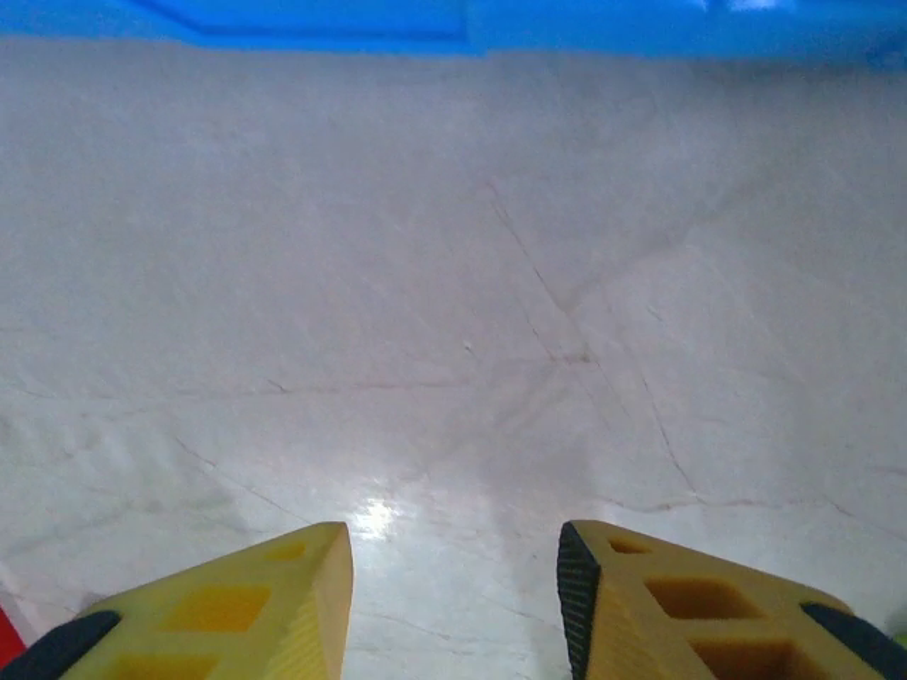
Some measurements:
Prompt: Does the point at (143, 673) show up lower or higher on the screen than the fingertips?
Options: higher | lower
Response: lower

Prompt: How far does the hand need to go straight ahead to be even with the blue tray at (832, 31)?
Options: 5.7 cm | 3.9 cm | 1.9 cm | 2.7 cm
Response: 5.7 cm

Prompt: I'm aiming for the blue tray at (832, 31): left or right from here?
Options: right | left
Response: right

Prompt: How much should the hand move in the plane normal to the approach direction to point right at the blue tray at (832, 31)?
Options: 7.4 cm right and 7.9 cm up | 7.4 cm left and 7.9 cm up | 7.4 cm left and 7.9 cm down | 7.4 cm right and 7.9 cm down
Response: 7.4 cm right and 7.9 cm up

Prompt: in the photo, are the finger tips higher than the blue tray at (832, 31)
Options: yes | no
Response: no

